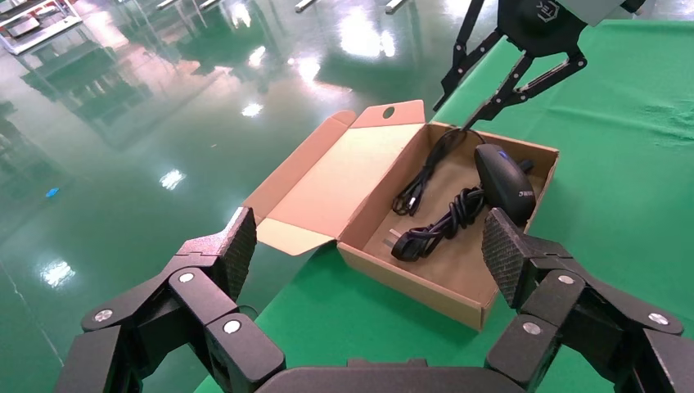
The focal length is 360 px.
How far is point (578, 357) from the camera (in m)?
0.33
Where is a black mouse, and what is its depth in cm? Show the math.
Pixel: (502, 180)
Endpoints: (484, 190), (526, 176)
Apparent size = sqrt((526 - 484)^2 + (190 - 176)^2) = 44 px
Actual size: about 4.9 cm
Distance = focal length * actual size / apparent size = 360 * 4.9 / 44 = 40.1 cm
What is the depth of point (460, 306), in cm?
35.2
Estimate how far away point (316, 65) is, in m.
2.50
